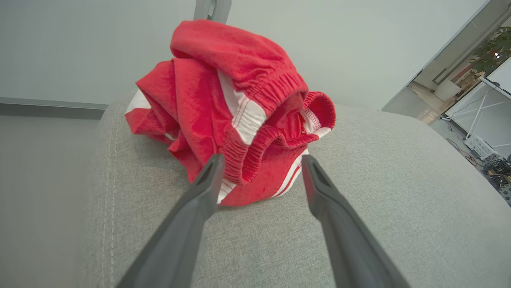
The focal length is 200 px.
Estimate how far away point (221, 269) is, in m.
0.162
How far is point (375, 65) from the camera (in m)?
0.799
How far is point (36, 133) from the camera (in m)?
0.500
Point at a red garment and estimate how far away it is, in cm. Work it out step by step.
Pixel: (224, 101)
Edges: (187, 171), (278, 46)
Size in pixels = √((278 − 187)² + (171 − 46)²) = 155 px
True size ≈ 11.9 cm
Depth = focal length × true size / size in pixels = 200 × 11.9 / 155 = 15.4 cm
